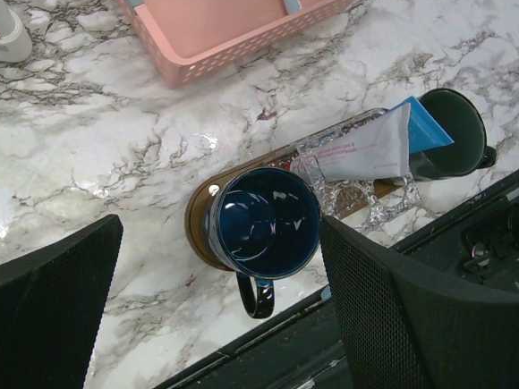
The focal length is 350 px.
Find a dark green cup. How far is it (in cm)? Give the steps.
Position in the image: (456, 160)
Edge pixels: (444, 88), (455, 176)
Apparent size = √((455 - 444)² + (176 - 88)²) = 89 px
Physical size ≈ 8.9 cm
Distance = focal length × physical size / apparent size = 350 × 8.9 / 89 = 35.0 cm
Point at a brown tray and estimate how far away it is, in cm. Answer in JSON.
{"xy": [198, 205], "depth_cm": 34.6}
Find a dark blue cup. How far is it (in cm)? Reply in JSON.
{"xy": [263, 218], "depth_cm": 34.9}
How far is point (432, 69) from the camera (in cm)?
50.1
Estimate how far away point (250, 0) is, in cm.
42.3
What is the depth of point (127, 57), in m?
0.374
